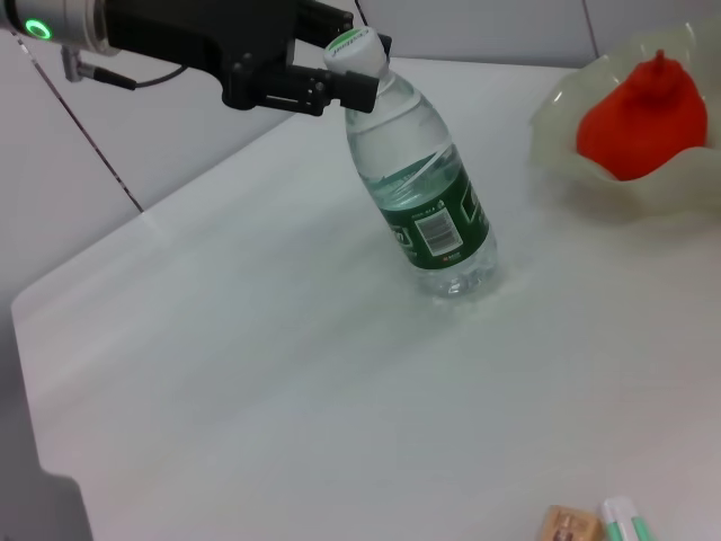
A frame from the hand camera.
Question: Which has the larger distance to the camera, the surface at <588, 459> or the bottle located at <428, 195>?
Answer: The bottle located at <428, 195>.

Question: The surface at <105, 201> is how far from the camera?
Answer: 870 mm.

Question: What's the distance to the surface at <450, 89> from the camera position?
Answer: 792 mm.

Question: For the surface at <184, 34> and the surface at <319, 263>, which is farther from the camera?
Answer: The surface at <319, 263>.

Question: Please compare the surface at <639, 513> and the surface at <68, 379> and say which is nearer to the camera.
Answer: The surface at <639, 513>.

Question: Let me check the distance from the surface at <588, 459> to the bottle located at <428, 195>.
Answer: 188 mm.

